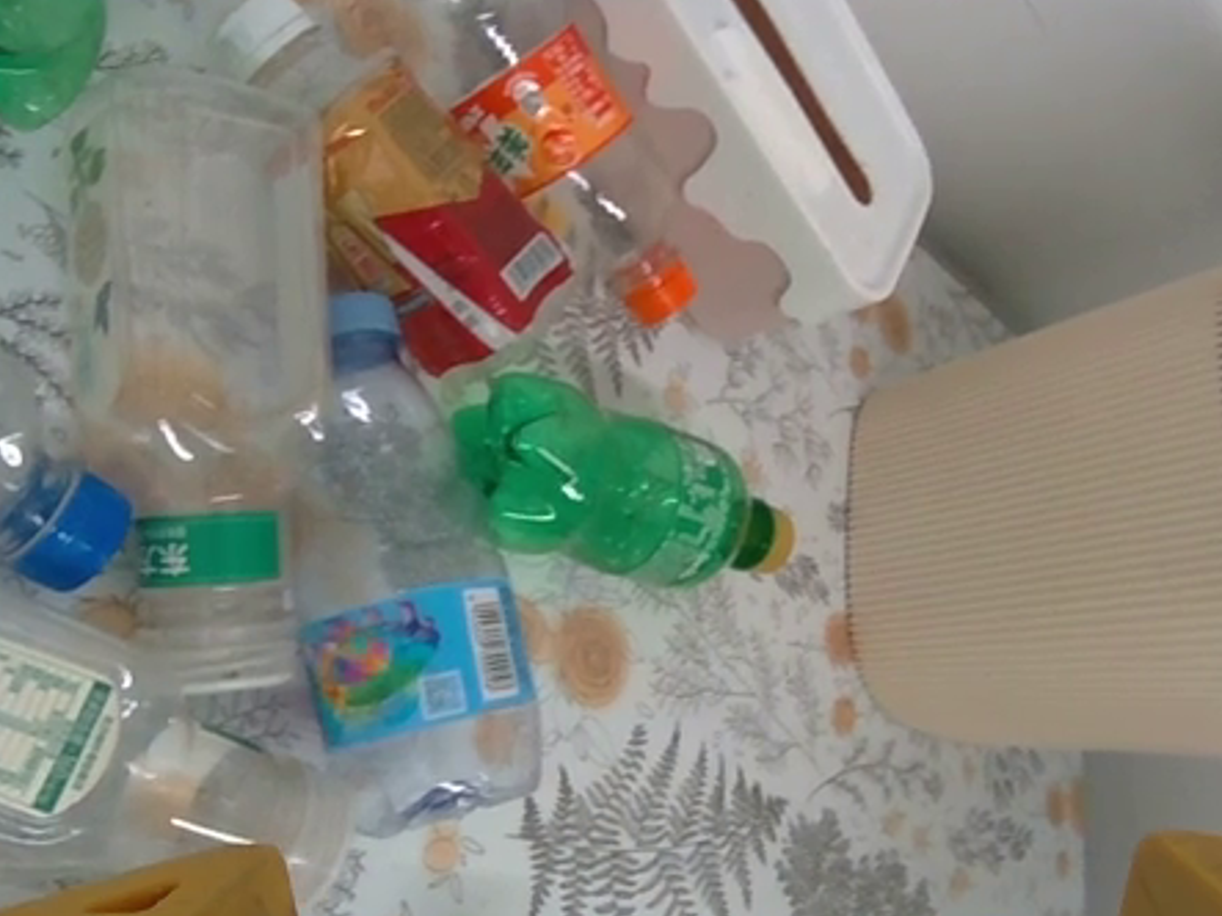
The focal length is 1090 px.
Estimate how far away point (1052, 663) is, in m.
0.496
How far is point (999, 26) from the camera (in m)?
0.606
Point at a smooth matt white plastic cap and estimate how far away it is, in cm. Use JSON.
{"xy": [271, 17], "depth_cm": 32.7}
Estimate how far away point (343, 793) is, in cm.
29.9
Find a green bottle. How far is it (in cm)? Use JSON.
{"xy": [627, 495], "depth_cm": 38.4}
